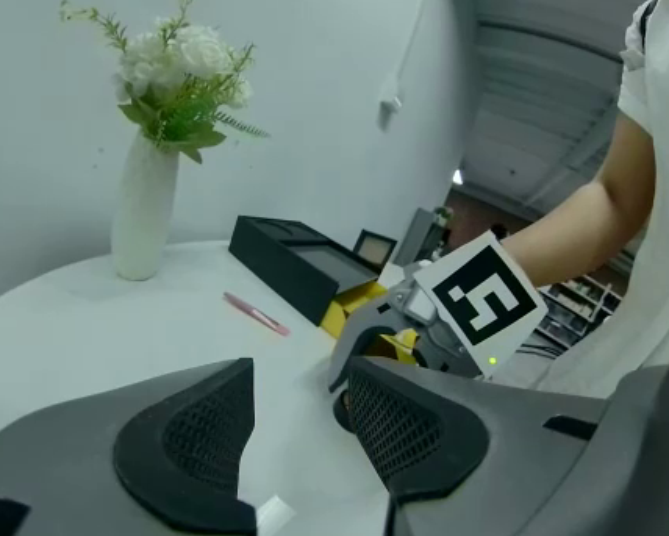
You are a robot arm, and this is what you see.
The range offset of the spot at column 511, row 157 beyond the spot at column 266, row 142 is 2.639 m.
Of the spot at column 249, row 221 and the spot at column 324, row 253, the camera is closer to the spot at column 249, row 221.
Relative to the camera, the spot at column 318, row 167 sits at a depth of 0.647 m.
The distance from the camera to the spot at column 193, row 239 comes out to 0.440 m.
Measured in 3D, the distance from the spot at column 193, row 239 to the spot at column 250, row 271 is 0.154 m.
